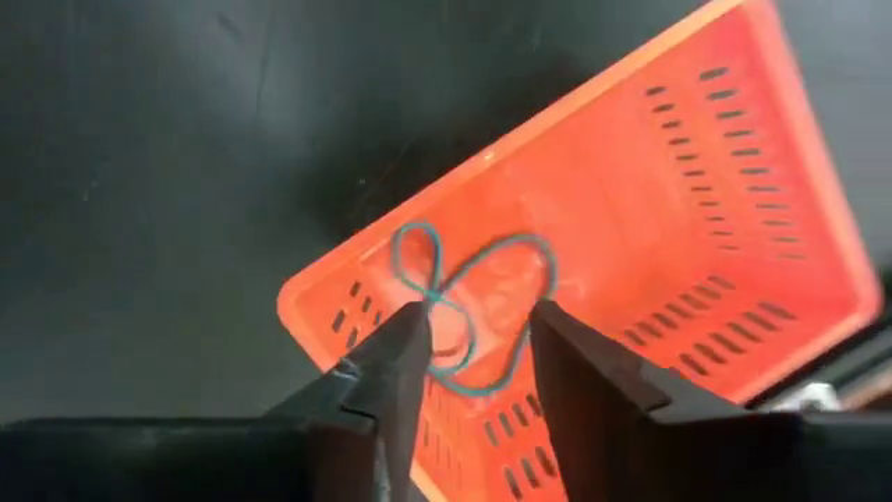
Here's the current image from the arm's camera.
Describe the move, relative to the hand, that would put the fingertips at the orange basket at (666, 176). 8.0 cm to the right / 2.0 cm up / 8.7 cm forward
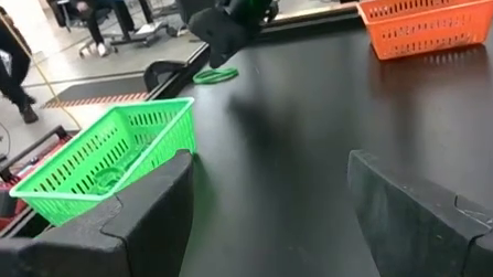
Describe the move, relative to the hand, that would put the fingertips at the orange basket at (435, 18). 21.8 cm to the right / 0.6 cm up / 33.4 cm forward
